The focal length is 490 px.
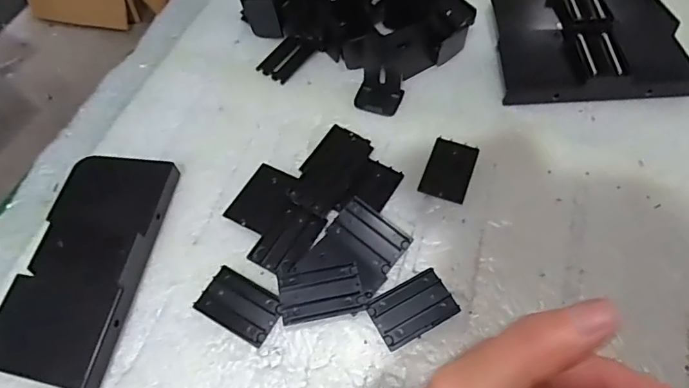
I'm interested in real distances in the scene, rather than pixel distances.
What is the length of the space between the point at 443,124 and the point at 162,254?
24.6 centimetres

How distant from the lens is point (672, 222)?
1.183ft

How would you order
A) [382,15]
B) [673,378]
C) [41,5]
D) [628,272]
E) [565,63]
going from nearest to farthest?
[673,378] < [628,272] < [565,63] < [382,15] < [41,5]

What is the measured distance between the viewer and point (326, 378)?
30.9cm

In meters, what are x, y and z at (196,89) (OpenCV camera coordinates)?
(-0.133, -0.094, 0.439)

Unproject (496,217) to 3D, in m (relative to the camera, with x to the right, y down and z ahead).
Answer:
(0.114, 0.018, 0.366)

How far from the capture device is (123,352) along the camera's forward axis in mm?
321

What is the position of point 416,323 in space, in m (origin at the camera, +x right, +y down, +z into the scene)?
(0.048, 0.086, 0.324)

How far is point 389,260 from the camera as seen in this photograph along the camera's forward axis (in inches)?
13.52

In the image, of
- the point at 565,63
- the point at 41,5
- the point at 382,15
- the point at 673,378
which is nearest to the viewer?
the point at 673,378

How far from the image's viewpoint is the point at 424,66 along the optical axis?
44.3 centimetres

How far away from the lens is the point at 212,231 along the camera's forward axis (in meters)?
0.36

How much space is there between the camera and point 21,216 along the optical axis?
1.223ft

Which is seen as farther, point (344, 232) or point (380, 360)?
point (344, 232)

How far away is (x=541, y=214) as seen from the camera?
0.37 meters

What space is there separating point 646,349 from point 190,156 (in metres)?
0.36

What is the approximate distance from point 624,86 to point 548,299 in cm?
20.6

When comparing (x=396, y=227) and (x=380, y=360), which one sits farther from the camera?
(x=396, y=227)

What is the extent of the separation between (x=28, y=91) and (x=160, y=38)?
1.33 metres

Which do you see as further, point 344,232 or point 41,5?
point 41,5

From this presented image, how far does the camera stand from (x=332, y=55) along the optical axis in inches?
18.00

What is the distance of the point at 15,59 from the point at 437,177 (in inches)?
66.64

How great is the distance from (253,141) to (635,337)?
313 mm
